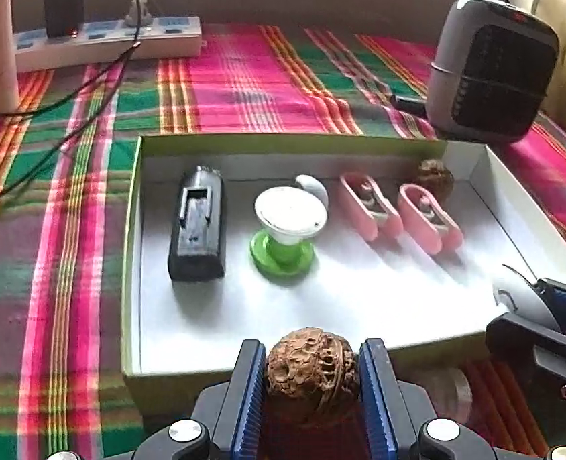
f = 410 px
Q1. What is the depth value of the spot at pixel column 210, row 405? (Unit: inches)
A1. 3.5

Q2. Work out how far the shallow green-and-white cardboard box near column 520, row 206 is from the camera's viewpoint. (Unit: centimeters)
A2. 24.7

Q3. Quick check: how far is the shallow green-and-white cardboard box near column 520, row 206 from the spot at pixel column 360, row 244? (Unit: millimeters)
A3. 119

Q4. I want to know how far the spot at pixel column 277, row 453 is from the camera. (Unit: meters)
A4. 0.145

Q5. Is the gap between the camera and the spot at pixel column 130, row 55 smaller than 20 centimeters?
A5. No

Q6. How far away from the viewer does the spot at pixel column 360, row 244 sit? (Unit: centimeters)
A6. 23.3

